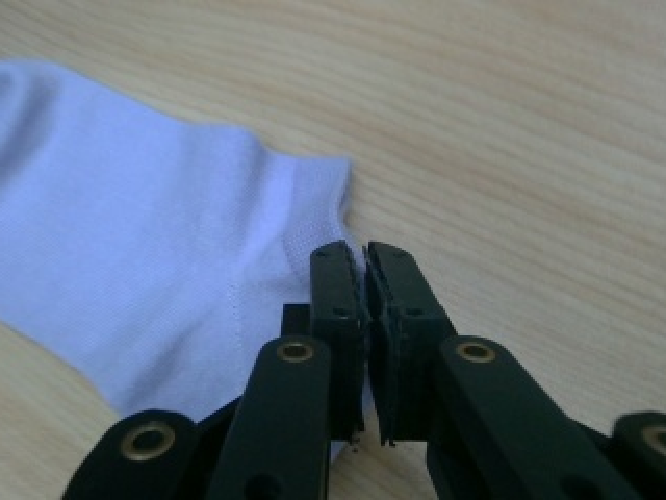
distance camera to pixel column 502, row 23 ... 0.16 m
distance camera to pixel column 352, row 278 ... 0.09 m
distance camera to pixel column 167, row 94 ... 0.16 m
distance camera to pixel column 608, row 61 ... 0.16 m
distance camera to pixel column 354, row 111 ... 0.15 m
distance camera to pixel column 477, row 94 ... 0.15 m
